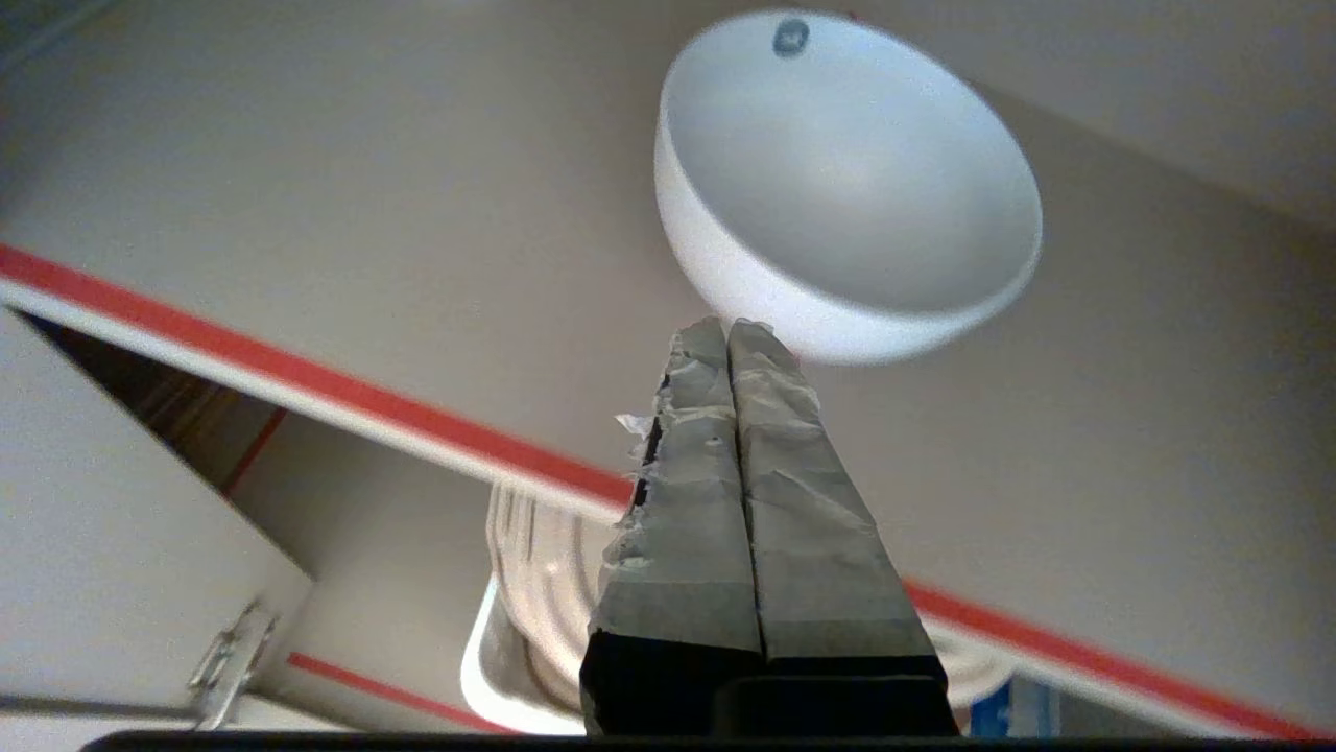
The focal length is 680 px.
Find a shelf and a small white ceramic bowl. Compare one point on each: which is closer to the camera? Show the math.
Shelf: at (313, 209), depth ≈ 20.8 cm
Small white ceramic bowl: at (849, 189), depth ≈ 23.9 cm
Comparison: 20.8 < 23.9
Answer: shelf
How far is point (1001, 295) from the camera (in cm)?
18.3
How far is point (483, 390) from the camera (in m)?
0.20
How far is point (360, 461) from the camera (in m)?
0.60
